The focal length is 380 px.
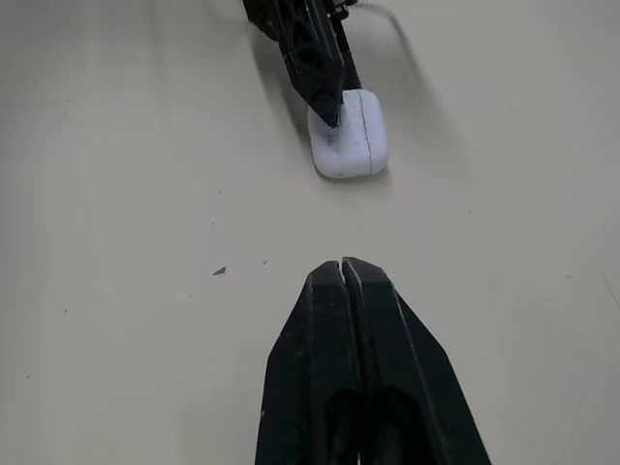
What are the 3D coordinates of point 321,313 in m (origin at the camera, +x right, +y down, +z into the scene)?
(0.002, 0.015, 0.071)

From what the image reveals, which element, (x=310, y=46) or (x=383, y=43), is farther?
(x=383, y=43)

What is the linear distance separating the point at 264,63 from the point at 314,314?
0.232 meters

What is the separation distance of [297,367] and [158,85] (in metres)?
0.228

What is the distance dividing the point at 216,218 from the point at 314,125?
79 mm

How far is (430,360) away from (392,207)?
0.168m

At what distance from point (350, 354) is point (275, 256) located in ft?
0.447

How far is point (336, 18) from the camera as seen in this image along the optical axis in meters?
0.224

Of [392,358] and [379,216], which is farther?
[379,216]

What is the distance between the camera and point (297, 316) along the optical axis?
7.3cm

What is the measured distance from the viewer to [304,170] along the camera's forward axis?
22.6cm

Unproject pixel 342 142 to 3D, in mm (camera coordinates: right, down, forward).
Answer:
(17, -52, 217)

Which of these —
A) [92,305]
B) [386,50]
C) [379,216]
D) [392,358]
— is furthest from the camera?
[386,50]

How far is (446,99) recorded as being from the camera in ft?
0.910

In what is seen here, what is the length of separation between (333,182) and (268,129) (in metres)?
0.054

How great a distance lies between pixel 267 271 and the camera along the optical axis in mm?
193

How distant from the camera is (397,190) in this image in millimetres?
231

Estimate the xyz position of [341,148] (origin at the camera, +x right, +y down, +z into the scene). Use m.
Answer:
(0.017, -0.049, 0.217)

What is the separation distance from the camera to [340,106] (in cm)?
20.8

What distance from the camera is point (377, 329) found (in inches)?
2.63

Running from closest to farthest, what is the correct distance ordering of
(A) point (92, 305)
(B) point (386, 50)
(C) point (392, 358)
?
1. (C) point (392, 358)
2. (A) point (92, 305)
3. (B) point (386, 50)

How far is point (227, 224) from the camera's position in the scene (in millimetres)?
202

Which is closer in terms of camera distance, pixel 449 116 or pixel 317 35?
pixel 317 35
